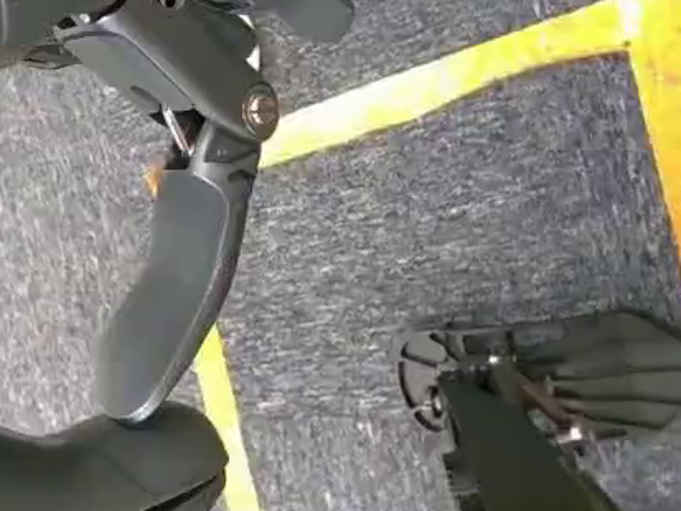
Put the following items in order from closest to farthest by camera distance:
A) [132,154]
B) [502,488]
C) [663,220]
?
[502,488] → [663,220] → [132,154]

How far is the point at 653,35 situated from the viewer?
568 millimetres

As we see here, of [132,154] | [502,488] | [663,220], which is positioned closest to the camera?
[502,488]

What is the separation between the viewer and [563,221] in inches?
24.25

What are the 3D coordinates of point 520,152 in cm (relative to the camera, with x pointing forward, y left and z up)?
(62.2, -14.5, 8.6)

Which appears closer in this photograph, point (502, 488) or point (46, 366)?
point (502, 488)

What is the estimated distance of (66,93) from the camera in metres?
0.870

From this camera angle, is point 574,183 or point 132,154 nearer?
point 574,183

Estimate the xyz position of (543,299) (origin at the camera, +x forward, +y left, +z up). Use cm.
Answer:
(63.2, -16.3, -3.5)

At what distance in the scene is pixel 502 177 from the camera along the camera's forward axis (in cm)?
63.1

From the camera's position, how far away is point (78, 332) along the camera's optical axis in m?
0.917

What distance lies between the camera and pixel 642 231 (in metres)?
0.592

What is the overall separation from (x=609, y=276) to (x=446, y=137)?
17.1 cm

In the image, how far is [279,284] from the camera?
744 mm

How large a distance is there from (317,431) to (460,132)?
33.0 centimetres

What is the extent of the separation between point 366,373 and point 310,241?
13.8cm

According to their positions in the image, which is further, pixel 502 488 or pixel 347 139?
pixel 347 139

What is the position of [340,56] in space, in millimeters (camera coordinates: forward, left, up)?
(682, 1, 189)

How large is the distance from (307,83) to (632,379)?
377 millimetres

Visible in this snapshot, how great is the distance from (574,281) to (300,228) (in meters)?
0.253

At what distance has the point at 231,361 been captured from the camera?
0.785 meters

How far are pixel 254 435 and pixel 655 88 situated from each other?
50.2 centimetres

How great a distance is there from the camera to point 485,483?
0.361 metres
